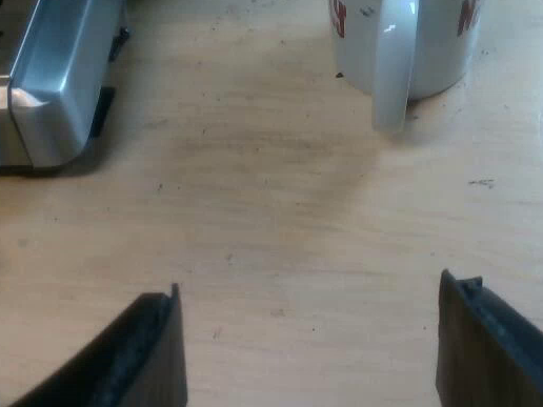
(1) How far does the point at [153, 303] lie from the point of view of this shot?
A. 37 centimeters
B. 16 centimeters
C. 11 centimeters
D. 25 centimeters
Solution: C
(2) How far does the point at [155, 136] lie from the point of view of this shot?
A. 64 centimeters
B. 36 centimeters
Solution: B
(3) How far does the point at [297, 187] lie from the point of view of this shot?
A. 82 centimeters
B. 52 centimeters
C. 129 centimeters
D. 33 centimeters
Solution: D
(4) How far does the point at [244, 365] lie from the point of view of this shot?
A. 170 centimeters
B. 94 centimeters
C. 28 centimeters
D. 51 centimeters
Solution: C
